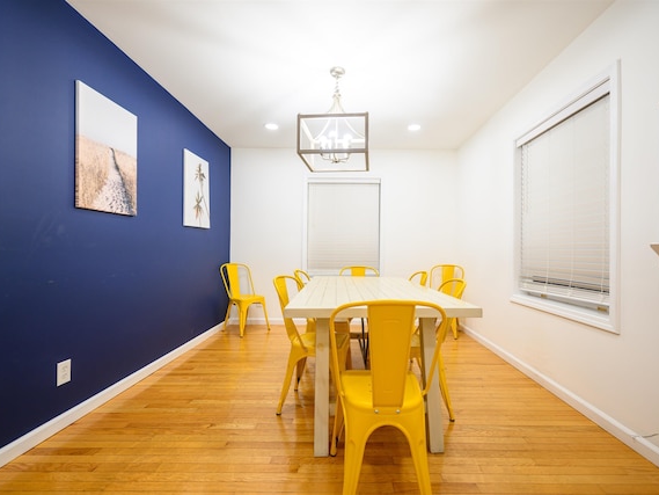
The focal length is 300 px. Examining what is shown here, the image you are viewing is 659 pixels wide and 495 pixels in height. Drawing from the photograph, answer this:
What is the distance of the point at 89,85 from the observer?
76.3 inches

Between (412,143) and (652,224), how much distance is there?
3.05 m

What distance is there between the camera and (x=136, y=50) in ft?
7.37

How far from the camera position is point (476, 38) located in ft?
7.11

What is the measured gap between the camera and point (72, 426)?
5.84 feet

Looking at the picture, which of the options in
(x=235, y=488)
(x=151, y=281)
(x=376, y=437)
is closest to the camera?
(x=235, y=488)

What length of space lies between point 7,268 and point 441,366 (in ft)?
8.00

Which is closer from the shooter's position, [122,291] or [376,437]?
[376,437]

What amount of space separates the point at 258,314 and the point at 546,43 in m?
4.25

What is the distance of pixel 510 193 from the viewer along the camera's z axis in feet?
10.0

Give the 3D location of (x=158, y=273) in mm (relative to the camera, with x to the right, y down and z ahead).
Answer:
(-1572, 233, 2703)

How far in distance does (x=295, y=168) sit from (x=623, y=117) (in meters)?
3.53

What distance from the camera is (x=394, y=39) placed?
2.16m

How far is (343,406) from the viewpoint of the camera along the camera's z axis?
1327 millimetres

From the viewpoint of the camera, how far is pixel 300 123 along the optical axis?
204cm

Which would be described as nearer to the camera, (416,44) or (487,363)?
(416,44)

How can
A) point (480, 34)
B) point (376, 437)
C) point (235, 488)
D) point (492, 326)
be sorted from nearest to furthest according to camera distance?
point (235, 488) < point (376, 437) < point (480, 34) < point (492, 326)

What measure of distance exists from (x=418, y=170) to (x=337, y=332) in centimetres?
325

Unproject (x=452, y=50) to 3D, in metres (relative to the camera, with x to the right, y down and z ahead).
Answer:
(0.91, -1.47, 2.29)

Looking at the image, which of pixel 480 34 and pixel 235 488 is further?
pixel 480 34

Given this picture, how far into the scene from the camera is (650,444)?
1.61 metres

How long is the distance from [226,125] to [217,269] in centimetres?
186

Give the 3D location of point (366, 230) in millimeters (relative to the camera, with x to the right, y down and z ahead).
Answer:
(550, -263, 4603)
